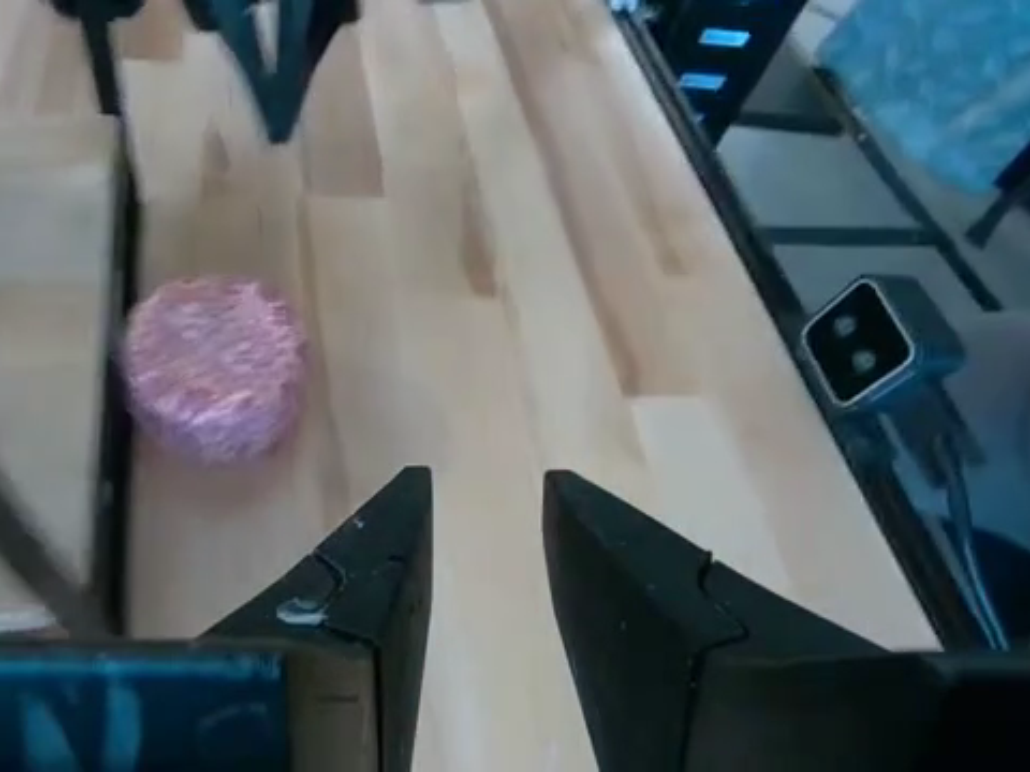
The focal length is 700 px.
The real width of the lone pink holder is roughly 5.7 centimetres.
The lone pink holder appears at a camera distance of 22.9 centimetres.
